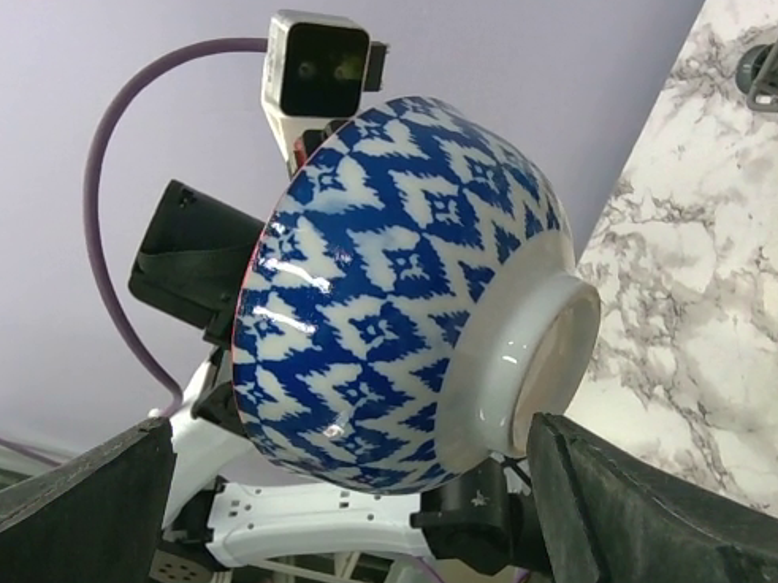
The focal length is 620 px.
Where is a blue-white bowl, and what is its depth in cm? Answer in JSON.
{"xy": [414, 311], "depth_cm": 13.3}
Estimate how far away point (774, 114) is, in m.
0.468
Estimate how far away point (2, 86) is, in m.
0.616
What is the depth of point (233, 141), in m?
0.664
